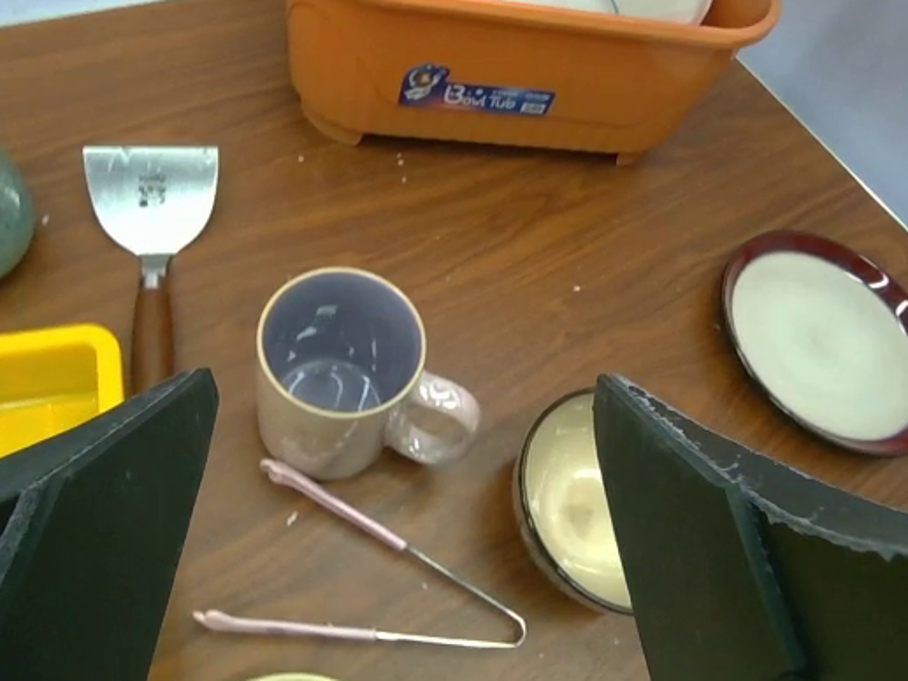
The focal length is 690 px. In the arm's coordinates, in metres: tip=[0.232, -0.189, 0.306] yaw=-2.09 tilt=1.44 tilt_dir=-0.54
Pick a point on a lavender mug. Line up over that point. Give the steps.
Lavender mug: at (338, 369)
Going straight down, the gripper lands at: (321, 605)
Gap right in the image ≈ -0.003 m
Gap up in the image ≈ 0.139 m
Image right, in the arm's axes = (cos(yaw), sin(yaw)) = (cos(-2.09), sin(-2.09)) = (-0.496, -0.868)
Image up, in the arm's axes = (-sin(yaw), cos(yaw)) = (0.868, -0.496)
Move = gap right × image right + gap up × image up = -0.003 × (-0.496, -0.868) + 0.139 × (0.868, -0.496) = (0.122, -0.066) m
Goal = tip + move = (0.232, -0.189) + (0.122, -0.066) = (0.354, -0.255) m
Length of the move = √(0.122² + (-0.066)²) = 0.139 m
Lined up already (within 0.02 m)? 0.139 ≥ 0.02, so no
